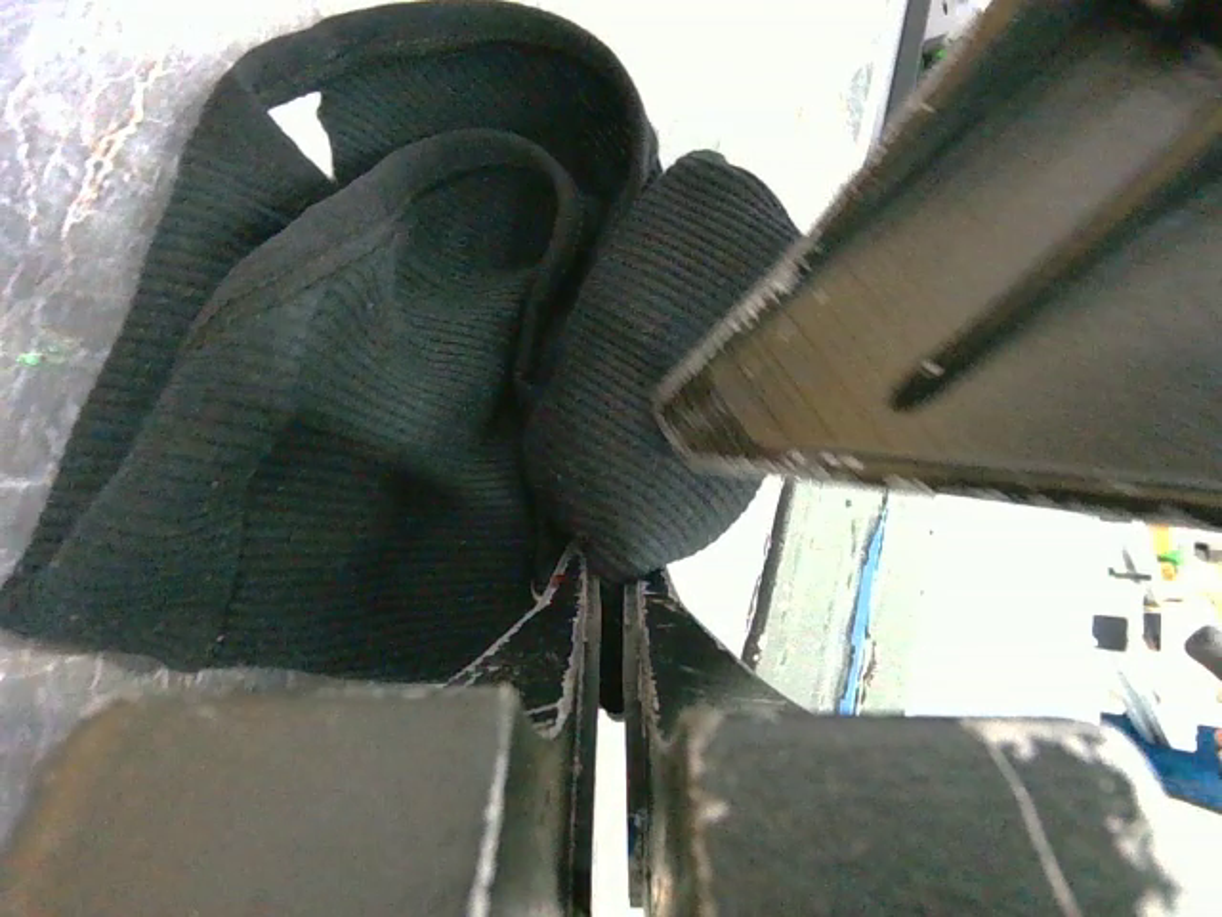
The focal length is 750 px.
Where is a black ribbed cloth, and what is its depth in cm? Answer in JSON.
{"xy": [379, 377], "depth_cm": 11.1}
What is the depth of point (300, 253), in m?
0.102
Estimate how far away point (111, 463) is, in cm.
9.3
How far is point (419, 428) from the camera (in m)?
0.116
